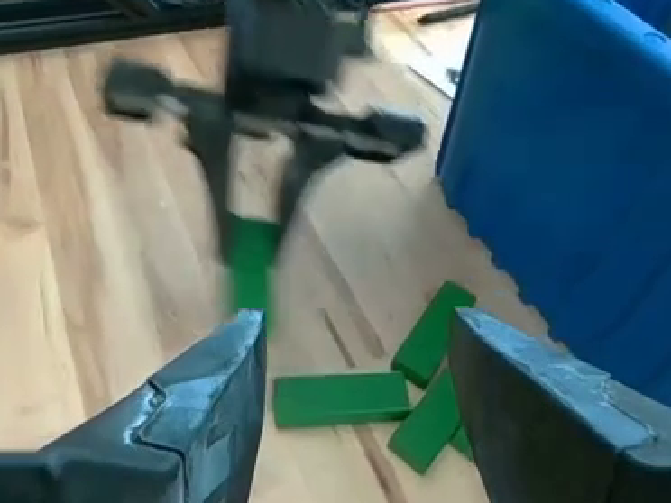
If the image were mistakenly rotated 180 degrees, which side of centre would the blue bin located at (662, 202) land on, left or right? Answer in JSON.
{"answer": "left"}
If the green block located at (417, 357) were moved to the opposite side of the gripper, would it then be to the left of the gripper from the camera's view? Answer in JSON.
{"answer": "yes"}
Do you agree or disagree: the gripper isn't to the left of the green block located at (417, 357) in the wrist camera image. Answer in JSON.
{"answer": "disagree"}
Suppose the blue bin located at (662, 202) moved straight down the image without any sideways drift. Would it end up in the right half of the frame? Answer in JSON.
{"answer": "yes"}
